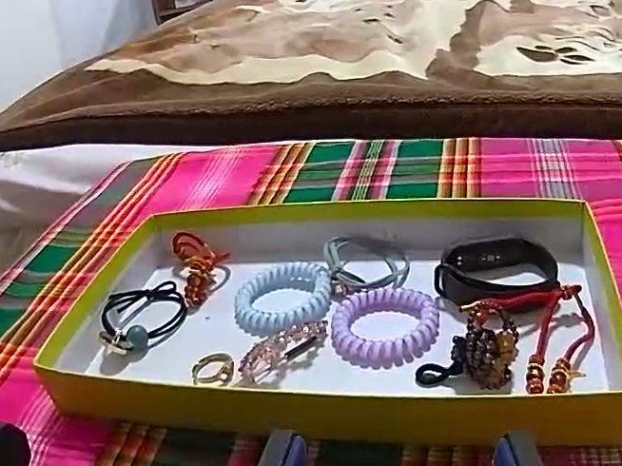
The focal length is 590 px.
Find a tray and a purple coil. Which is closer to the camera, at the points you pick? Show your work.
Tray: at (328, 399), depth ≈ 22.5 cm
Purple coil: at (354, 347), depth ≈ 27.9 cm
Depths: 22.5 < 27.9
Closer: tray
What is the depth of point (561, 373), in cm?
25.1
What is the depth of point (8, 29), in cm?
140.7
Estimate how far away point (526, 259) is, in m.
0.329
